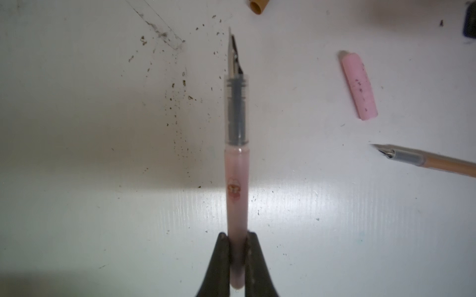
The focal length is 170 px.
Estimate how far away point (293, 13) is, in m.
0.149
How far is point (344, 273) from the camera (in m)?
0.176
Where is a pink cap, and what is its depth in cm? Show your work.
Position in the image: (358, 86)
Opposite edges: (347, 51), (370, 118)
Apparent size = sqrt((370 - 347)**2 + (118 - 51)**2) = 71 px
True size ~ 6.3 cm
Distance = focal length * true size / apparent size = 170 * 6.3 / 71 = 15.1 cm
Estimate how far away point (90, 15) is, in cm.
14.8
